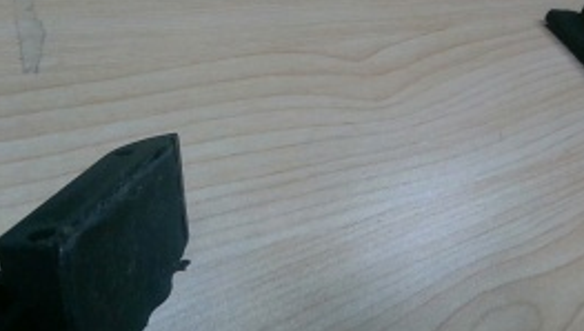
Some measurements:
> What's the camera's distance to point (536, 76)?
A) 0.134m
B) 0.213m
B
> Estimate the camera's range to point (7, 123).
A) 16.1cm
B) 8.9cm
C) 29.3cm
A
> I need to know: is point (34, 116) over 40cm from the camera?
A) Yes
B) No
B
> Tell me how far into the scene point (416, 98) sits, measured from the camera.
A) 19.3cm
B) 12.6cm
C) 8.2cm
A
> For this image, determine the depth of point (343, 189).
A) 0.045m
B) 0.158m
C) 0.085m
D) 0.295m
B
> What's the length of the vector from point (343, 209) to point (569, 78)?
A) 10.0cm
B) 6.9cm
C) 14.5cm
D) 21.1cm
C
